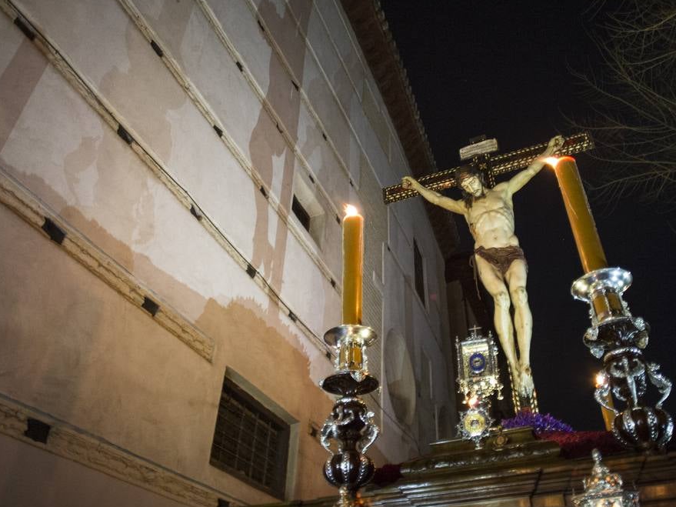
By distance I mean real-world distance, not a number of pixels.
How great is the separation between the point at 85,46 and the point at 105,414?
3.04 meters

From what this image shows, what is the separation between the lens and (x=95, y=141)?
15.5ft

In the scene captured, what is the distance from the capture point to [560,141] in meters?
5.13

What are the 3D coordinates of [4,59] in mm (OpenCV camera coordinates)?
(-2305, -1350, 4083)

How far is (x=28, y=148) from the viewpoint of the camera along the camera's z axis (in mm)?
4103

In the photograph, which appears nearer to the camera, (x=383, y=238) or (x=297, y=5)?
(x=297, y=5)

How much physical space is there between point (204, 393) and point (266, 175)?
130 inches

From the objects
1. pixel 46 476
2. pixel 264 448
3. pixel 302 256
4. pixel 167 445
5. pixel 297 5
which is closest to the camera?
pixel 46 476

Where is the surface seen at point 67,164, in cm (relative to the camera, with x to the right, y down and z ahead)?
(-203, -68, 439)

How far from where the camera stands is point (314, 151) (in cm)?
939

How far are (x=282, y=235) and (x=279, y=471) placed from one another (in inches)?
118

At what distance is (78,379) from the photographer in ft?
13.2

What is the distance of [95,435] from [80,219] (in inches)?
62.2

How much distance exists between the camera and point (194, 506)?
188 inches

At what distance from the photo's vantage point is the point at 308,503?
2.74 m

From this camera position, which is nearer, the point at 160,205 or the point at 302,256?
the point at 160,205

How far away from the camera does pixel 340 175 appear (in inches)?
412

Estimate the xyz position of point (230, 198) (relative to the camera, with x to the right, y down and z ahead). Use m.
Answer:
(-1.23, -0.64, 6.54)

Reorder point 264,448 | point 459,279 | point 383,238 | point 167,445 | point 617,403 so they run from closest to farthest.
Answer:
1. point 617,403
2. point 167,445
3. point 264,448
4. point 383,238
5. point 459,279

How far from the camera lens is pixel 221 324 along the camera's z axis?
18.9 ft

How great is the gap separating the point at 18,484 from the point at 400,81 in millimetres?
13051

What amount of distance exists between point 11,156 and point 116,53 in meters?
1.78
